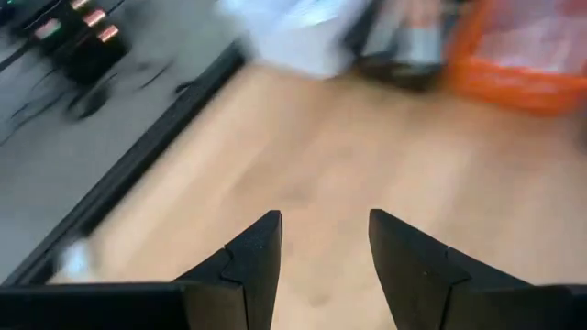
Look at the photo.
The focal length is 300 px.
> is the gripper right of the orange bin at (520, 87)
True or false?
False.
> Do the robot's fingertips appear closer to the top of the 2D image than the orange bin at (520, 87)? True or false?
False.
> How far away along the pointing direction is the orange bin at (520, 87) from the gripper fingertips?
Around 163 mm.
